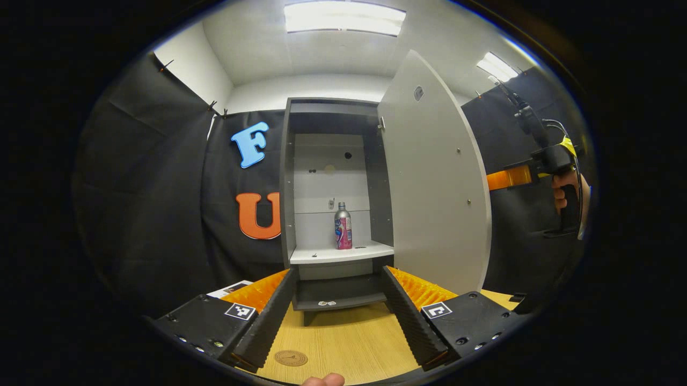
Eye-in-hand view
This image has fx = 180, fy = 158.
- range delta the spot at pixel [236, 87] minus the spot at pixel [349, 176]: 63.9 cm.
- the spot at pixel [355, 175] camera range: 84.1 cm.
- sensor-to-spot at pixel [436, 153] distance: 34.1 cm.
